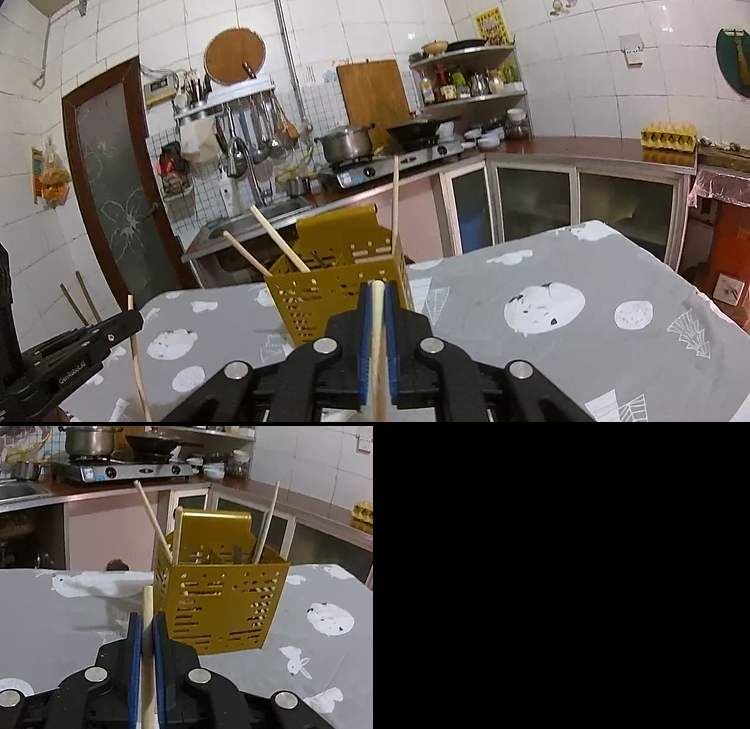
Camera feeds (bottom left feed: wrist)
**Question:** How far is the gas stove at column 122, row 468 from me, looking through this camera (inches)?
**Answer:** Around 46.1 in

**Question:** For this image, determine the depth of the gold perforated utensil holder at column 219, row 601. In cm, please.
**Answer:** Around 31.9 cm

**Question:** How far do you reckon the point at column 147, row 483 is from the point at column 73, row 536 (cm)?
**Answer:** Around 44.4 cm

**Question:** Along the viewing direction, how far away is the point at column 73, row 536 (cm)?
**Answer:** Around 109.1 cm

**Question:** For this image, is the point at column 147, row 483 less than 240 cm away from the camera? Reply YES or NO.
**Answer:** YES

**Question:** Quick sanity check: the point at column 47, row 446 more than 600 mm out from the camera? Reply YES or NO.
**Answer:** YES

